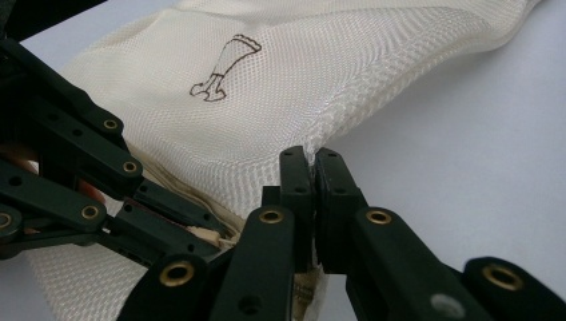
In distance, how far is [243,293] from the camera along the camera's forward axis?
49 millimetres

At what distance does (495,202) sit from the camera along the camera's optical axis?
0.505 feet

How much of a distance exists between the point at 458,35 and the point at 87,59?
0.36m

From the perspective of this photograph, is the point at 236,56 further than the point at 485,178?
Yes

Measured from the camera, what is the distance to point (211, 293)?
0.184 ft

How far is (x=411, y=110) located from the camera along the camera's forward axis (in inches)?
7.98

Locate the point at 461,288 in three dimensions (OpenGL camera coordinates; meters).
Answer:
(0.030, -0.022, -0.049)

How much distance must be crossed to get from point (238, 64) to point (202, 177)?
0.14 m

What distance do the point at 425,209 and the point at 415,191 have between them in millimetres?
11

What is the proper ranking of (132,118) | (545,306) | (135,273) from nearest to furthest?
(545,306), (135,273), (132,118)

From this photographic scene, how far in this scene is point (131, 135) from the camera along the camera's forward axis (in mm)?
220

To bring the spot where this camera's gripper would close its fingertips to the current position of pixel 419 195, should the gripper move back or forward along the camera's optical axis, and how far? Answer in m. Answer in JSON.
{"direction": "forward", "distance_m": 0.050}

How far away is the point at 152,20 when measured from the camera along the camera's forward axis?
35.0cm

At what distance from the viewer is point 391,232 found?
0.06 meters

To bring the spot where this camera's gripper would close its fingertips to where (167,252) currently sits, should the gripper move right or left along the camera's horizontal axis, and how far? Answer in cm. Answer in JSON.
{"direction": "left", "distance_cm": 4.5}

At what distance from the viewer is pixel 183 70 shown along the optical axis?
28.1cm

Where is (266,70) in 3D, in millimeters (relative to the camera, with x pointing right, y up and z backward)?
(-14, 75, -242)

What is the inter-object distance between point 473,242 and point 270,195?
0.12 metres

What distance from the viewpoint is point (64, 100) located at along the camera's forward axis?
11.8cm

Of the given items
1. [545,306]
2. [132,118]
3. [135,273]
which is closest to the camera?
[545,306]

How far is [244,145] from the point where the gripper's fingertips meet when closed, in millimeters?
96

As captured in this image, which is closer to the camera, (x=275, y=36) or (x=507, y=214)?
(x=507, y=214)

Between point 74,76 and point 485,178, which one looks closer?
point 485,178

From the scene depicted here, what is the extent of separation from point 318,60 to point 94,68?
24.8 cm

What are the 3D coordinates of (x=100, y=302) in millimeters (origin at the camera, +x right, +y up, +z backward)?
(-85, -67, -135)

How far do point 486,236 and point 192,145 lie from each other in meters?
0.18

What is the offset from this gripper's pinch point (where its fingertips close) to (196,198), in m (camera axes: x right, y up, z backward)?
(-0.053, -0.013, -0.037)
